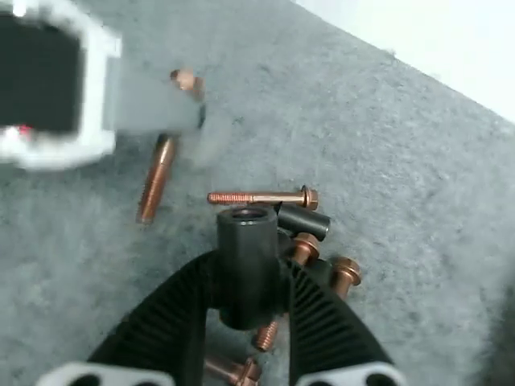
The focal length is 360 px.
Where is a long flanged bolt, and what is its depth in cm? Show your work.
Position in the image: (306, 197)
Edges: (210, 192), (318, 198)
Span in pixels = √((318 - 210)² + (198 - 192)²) = 108 px
Actual span ≈ 7.1 cm
Depth = focal length × actual span / span in pixels = 360 × 7.1 / 108 = 23.7 cm
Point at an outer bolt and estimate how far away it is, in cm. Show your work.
Position in the image: (346, 269)
Edges: (345, 298), (347, 257)
Span in pixels = √((347 - 345)² + (298 - 257)²) = 41 px
Actual span ≈ 2.4 cm
Depth = focal length × actual span / span in pixels = 360 × 2.4 / 41 = 21.1 cm
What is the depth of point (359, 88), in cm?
37.5
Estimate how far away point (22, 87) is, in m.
0.09
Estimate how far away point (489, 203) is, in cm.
29.4
